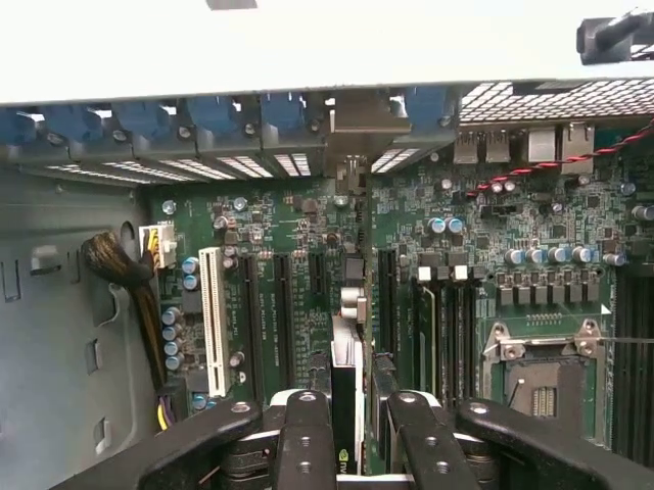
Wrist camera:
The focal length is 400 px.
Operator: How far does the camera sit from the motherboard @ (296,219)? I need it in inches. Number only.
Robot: 9.3
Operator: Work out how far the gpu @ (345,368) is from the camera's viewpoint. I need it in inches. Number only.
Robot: 5.3
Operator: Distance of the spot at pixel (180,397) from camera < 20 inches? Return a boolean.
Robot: true
